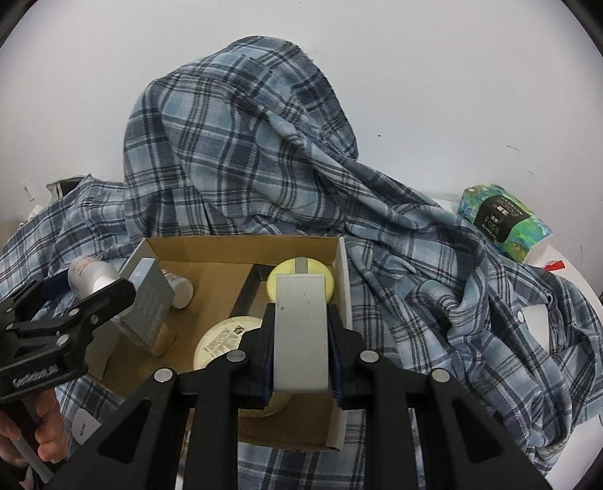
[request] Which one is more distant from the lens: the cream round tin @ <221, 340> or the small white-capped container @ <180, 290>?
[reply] small white-capped container
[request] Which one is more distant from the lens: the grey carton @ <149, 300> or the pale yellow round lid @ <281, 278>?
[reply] grey carton
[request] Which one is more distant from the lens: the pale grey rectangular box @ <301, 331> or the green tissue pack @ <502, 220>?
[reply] green tissue pack
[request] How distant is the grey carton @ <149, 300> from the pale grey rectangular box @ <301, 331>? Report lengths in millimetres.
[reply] 151
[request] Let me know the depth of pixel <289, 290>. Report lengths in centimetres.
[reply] 9.3
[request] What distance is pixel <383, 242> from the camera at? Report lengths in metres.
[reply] 0.220
